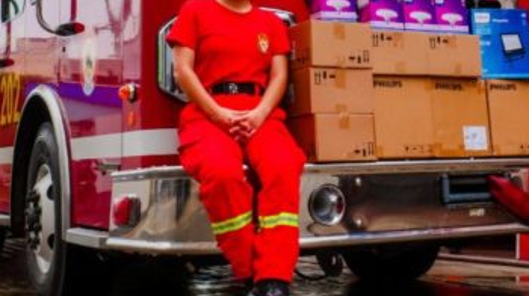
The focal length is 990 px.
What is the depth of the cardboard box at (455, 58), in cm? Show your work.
Opposite edges: (430, 54), (480, 54)
Physical size: about 22.1 cm
Size in the image = 480 - 430 = 50 px
Depth = focal length * physical size / size in the image = 990 * 22.1 / 50 = 437.6 cm
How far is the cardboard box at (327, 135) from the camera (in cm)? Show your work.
Opposite edges: (294, 135), (375, 132)
Physical size: about 33.4 cm
Size in the image = sqrt((375 - 294)^2 + (135 - 132)^2) = 81 px
Depth = focal length * physical size / size in the image = 990 * 33.4 / 81 = 408.2 cm
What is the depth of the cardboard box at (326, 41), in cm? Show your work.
Opposite edges: (292, 42), (372, 45)
Physical size: about 33.5 cm
Size in the image = sqrt((372 - 292)^2 + (45 - 42)^2) = 80 px
Depth = focal length * physical size / size in the image = 990 * 33.5 / 80 = 414.6 cm
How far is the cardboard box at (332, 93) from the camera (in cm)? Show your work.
Opposite edges: (290, 91), (373, 90)
Physical size: about 34.5 cm
Size in the image = sqrt((373 - 290)^2 + (91 - 90)^2) = 83 px
Depth = focal length * physical size / size in the image = 990 * 34.5 / 83 = 411.5 cm
